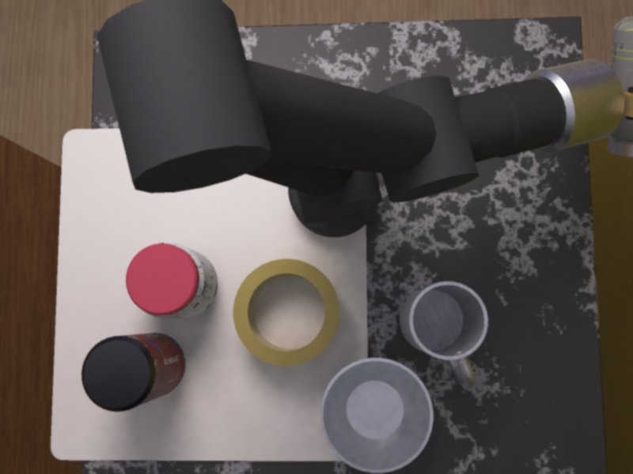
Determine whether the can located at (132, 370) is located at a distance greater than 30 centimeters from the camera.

yes

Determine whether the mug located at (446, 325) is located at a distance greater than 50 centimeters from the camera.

yes

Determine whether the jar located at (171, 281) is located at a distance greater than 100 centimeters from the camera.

no

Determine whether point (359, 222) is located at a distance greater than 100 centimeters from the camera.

no

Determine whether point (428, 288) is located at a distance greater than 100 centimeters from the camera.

no

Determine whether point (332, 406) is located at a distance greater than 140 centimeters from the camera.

no

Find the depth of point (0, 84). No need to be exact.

174 centimeters

